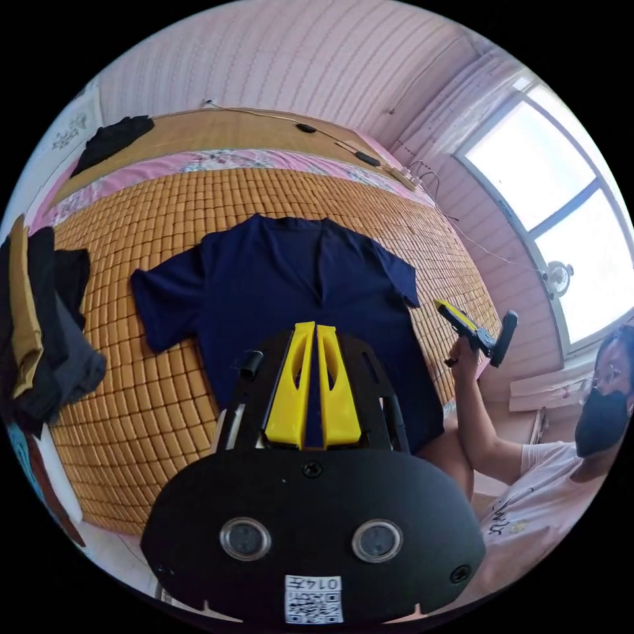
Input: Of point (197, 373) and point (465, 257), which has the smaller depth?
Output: point (197, 373)
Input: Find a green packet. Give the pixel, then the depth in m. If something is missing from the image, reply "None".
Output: None
